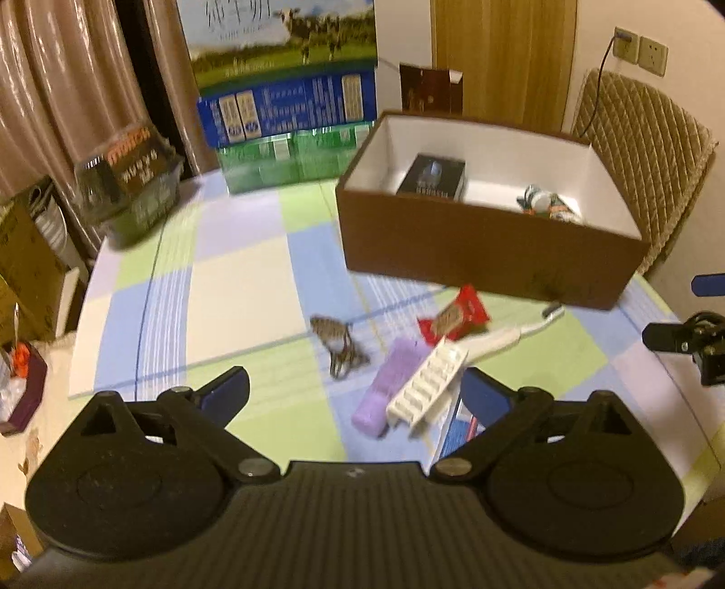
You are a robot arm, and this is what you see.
farther item, the dark gift bag at (431, 89) vs the red snack packet at (453, 314) ... the dark gift bag
depth order the brown box at (490, 247) vs the dark food container at (132, 177) - farther ... the dark food container
the black carton at (432, 174) depth estimate ... 0.457 m
the purple roll at (389, 394) depth ... 0.276 m
the spot at pixel (576, 504) range from camera ... 0.041 m
depth of the white ridged tray at (428, 385) ... 0.260 m
the spot at pixel (266, 45) or the spot at pixel (563, 224) in front ... the spot at pixel (563, 224)
